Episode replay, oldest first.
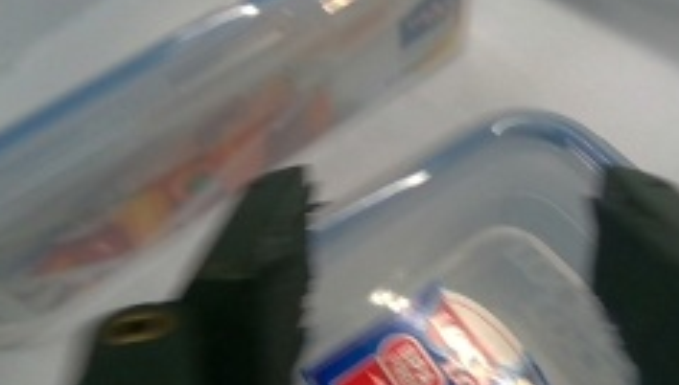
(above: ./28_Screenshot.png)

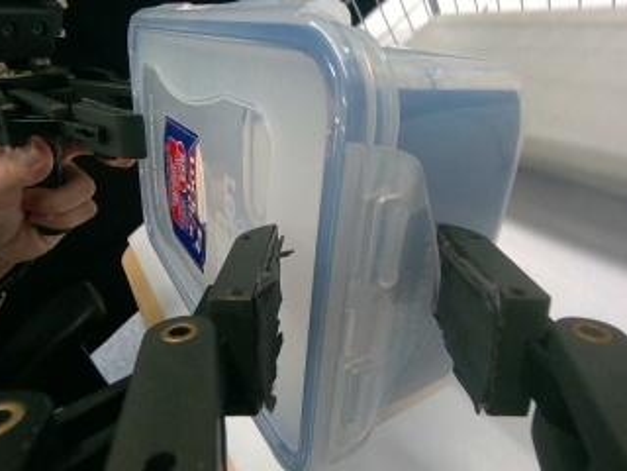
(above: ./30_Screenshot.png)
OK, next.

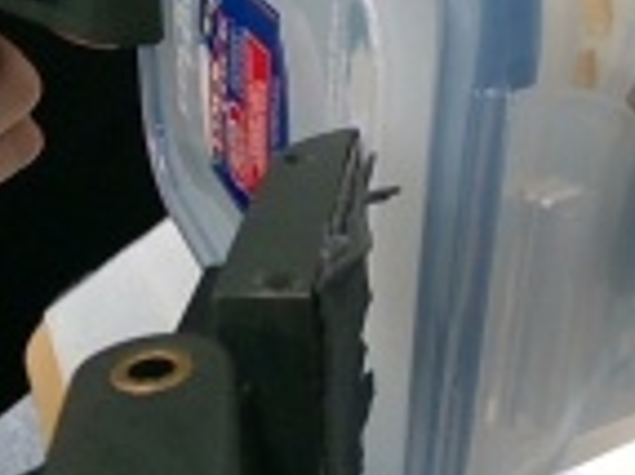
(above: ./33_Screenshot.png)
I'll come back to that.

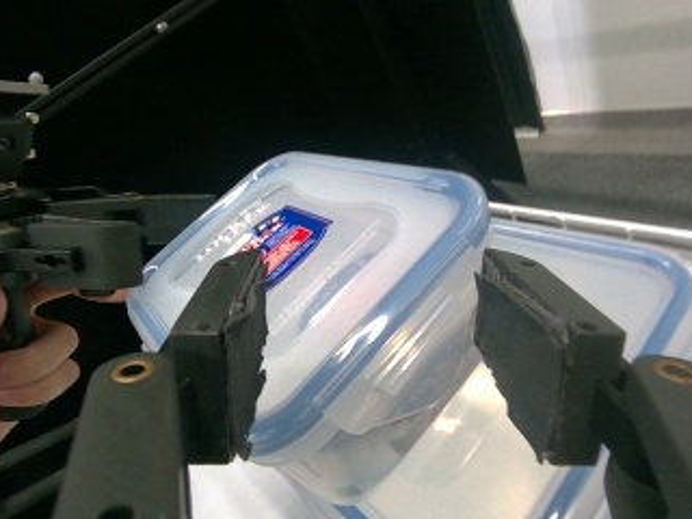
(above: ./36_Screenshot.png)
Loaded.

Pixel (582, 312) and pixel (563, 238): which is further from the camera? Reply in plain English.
Between pixel (582, 312) and pixel (563, 238), the object deeper in the scene is pixel (563, 238).
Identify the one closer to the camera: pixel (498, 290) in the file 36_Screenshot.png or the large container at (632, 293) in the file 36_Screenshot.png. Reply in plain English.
Depth-wise, of pixel (498, 290) in the file 36_Screenshot.png and the large container at (632, 293) in the file 36_Screenshot.png, the nearer is pixel (498, 290) in the file 36_Screenshot.png.
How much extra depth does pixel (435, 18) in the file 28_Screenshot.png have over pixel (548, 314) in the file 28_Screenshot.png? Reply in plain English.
The difference in camera distance, pixel (435, 18) in the file 28_Screenshot.png minus pixel (548, 314) in the file 28_Screenshot.png, is 35 mm.
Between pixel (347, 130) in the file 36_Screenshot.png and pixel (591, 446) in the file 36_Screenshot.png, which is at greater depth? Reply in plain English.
Comparing how far pixel (347, 130) in the file 36_Screenshot.png and pixel (591, 446) in the file 36_Screenshot.png are from the camera, the farther is pixel (347, 130) in the file 36_Screenshot.png.
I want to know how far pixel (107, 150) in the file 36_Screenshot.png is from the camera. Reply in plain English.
Pixel (107, 150) in the file 36_Screenshot.png appears at a camera distance of 1064 mm.
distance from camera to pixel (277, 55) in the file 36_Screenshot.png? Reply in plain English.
Seen from the camera, pixel (277, 55) in the file 36_Screenshot.png lies at a depth of 1251 mm.
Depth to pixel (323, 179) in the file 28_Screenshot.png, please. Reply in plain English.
The distance between the lens and pixel (323, 179) in the file 28_Screenshot.png is 197 mm.
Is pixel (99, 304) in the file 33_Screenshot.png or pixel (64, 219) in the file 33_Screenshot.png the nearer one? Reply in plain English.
Out of pixel (99, 304) in the file 33_Screenshot.png and pixel (64, 219) in the file 33_Screenshot.png, closest to the camera is pixel (99, 304) in the file 33_Screenshot.png.
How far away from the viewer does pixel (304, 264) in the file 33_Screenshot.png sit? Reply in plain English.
By my estimate, pixel (304, 264) in the file 33_Screenshot.png is 77 mm from the camera.
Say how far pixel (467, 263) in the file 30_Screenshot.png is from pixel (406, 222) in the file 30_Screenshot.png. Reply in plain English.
From pixel (467, 263) in the file 30_Screenshot.png to pixel (406, 222) in the file 30_Screenshot.png it is 16 mm.
